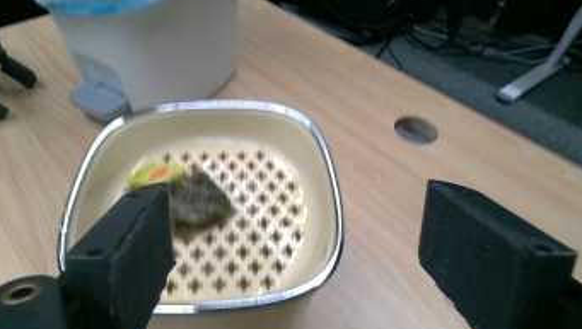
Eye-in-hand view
Can you measure the yellow tag located at (149, 174) to the dark crumpled tea bag located at (198, 198)? [centimetres] Answer: 4.3
Find the depth of pixel (449, 249). [centimetres] Answer: 8.9
Give the depth of the yellow tag located at (149, 174) relative to the camera. [centimetres] Answer: 22.8
Please tell me the depth of pixel (313, 232) as seen from the camera. [centimetres] Answer: 20.9
